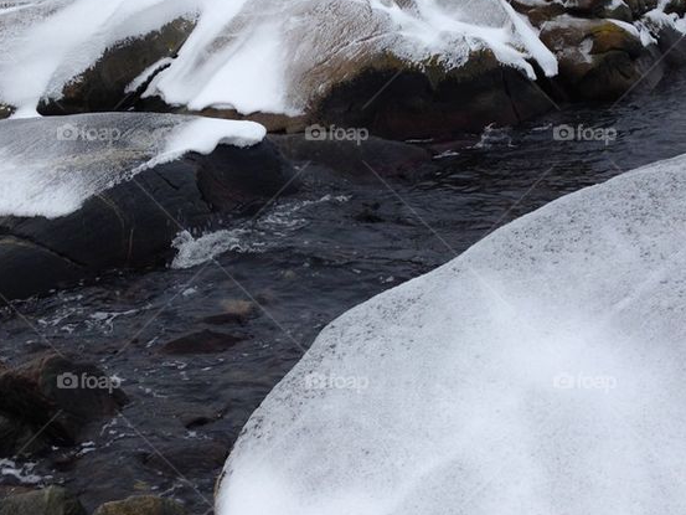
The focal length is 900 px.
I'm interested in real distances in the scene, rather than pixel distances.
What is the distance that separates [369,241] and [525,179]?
3.98 m

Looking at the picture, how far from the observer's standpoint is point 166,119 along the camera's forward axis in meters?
12.9

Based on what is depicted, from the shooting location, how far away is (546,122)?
1856 centimetres

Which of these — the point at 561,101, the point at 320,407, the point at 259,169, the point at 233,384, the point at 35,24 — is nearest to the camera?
the point at 320,407

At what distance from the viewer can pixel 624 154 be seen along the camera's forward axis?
1656 cm

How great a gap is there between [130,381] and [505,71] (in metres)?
11.7

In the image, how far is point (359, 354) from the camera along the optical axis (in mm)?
5901

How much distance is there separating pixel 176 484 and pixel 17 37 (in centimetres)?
1125

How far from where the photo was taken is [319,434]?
17.7ft

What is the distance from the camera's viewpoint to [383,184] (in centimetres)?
1470

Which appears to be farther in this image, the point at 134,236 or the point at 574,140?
the point at 574,140

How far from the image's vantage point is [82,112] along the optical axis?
51.2ft

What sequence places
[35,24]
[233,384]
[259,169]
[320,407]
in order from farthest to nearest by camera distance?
[35,24] → [259,169] → [233,384] → [320,407]

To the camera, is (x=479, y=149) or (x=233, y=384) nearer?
(x=233, y=384)

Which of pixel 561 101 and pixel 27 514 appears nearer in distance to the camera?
pixel 27 514

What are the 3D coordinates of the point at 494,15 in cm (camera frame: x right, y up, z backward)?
(314, 502, -1845)

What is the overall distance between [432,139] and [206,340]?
8470 millimetres

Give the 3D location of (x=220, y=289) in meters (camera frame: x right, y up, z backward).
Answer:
(-1.49, -0.39, -10.84)

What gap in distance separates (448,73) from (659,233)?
1134 centimetres

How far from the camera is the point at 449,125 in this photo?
1705 cm

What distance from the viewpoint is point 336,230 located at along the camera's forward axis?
1274cm

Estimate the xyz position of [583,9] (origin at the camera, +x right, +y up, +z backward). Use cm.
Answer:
(555, 573, -2058)

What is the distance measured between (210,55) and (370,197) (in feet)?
16.7
